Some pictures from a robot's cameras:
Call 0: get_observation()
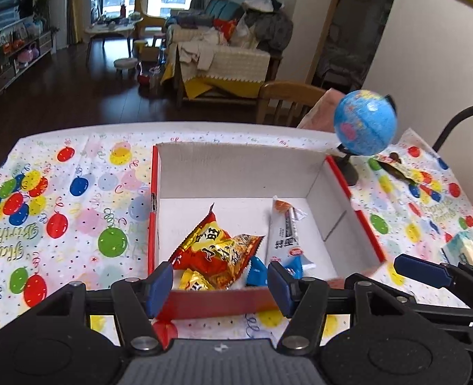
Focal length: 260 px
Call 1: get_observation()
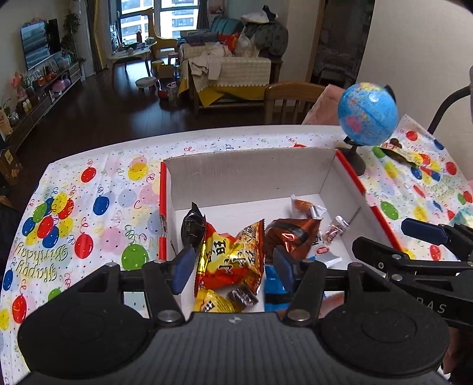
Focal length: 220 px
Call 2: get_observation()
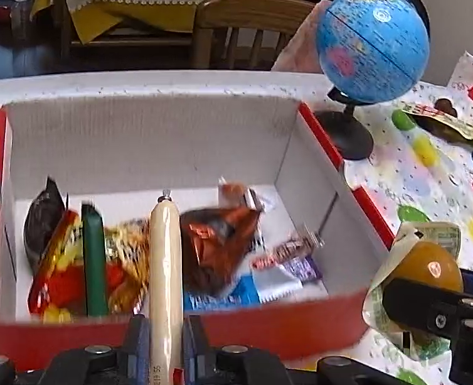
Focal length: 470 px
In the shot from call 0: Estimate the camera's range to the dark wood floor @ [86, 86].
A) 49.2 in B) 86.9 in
B) 86.9 in
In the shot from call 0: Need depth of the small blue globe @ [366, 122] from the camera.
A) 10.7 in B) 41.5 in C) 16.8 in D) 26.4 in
C) 16.8 in
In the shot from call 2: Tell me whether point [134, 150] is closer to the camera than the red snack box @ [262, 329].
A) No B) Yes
A) No
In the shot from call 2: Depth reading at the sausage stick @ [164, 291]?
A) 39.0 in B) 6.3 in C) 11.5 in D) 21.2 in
B) 6.3 in
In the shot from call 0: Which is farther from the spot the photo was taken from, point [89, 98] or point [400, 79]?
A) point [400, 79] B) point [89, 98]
B) point [89, 98]
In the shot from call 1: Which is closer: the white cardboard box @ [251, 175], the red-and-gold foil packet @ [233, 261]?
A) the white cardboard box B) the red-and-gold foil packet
B) the red-and-gold foil packet
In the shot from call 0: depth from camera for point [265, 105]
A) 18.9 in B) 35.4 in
B) 35.4 in
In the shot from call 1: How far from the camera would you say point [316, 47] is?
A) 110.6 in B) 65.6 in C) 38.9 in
B) 65.6 in
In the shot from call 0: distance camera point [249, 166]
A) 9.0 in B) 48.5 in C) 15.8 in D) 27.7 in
C) 15.8 in
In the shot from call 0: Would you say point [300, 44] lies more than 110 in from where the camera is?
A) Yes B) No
B) No
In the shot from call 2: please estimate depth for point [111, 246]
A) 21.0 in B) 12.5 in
B) 12.5 in
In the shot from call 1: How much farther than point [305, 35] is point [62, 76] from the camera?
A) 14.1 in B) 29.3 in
B) 29.3 in
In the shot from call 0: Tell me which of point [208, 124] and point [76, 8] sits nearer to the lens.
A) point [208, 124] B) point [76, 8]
A) point [208, 124]
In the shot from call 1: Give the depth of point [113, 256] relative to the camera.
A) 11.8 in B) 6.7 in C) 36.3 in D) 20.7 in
A) 11.8 in
